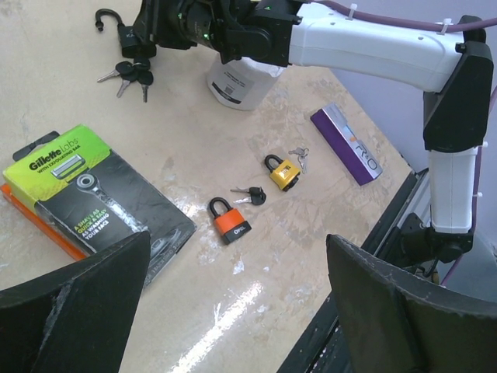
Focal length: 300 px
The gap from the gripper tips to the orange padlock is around 11.9 in.
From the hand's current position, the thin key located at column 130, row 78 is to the left.
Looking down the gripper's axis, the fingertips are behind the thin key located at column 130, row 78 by 14.9 in.
